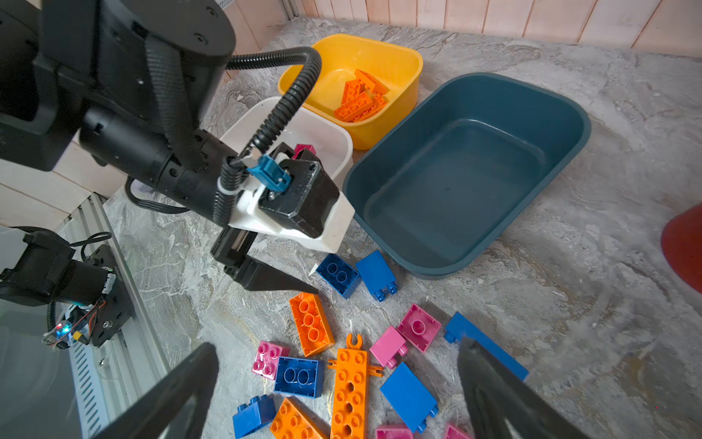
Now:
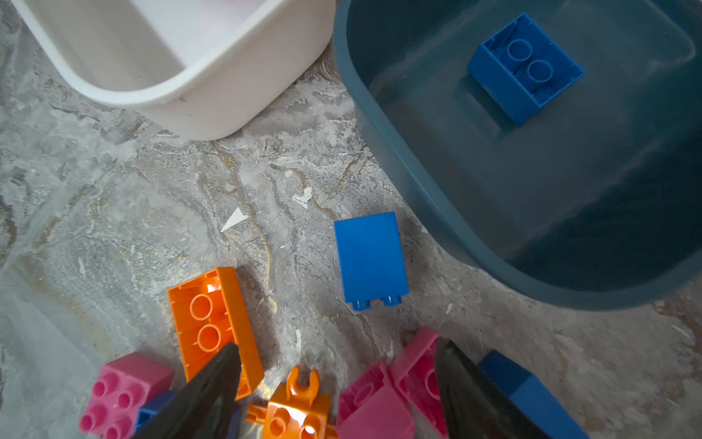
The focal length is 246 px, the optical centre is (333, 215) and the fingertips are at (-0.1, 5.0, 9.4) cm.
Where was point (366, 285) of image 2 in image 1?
[376, 283]
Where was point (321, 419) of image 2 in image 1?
[365, 353]
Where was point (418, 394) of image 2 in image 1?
[409, 334]
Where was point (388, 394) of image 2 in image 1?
[393, 331]
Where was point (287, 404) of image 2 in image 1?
[347, 348]
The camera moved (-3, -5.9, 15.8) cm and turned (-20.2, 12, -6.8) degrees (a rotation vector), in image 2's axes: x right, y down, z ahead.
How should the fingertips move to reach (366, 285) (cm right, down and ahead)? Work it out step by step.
Same point in image 1: (376, 283)
Lens distortion: small
Corrected for the turn = (376, 283) rotated by (20.2, -12, 6.8) degrees = (320, 196)
Parallax in y = 196 - 285 = -89 px
Pixels from centre = 196 - 215 = -19 px
Depth = (focal length * move down - pixels from centre * move ahead) / parallax = (246 * (-5.9) - (-19) * 15.8) / (-89) = (-1451.4 - (-300.2)) / (-89) = -1151.2 / (-89) = 12.9 cm
Right of the camera ≈ 1.7 cm
Down from the camera ≈ 3.5 cm
Offset = (right, down, depth) - fingertips = (1.7, 3.5, 12.9) - (-0.1, 5.0, 9.4) = (1.8, -1.5, 3.5) cm
Would the fingertips close on that exact spot? no
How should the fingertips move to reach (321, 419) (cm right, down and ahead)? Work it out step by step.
Same point in image 1: (365, 353)
Lens distortion: small
Corrected for the turn = (365, 353) rotated by (20.2, -12, 6.8) degrees = (302, 254)
Parallax in y = 254 - 419 = -165 px
Pixels from centre = 254 - 215 = 39 px
Depth = (focal length * move down - pixels from centre * move ahead) / parallax = (246 * (-5.9) - 39 * 15.8) / (-165) = (-1451.4 - 616.2) / (-165) = -2067.6 / (-165) = 12.5 cm
Right of the camera ≈ -0.6 cm
Down from the camera ≈ 9.7 cm
Offset = (right, down, depth) - fingertips = (-0.6, 9.7, 12.5) - (-0.1, 5.0, 9.4) = (-0.5, 4.7, 3.1) cm
Would the fingertips close on that exact spot? no
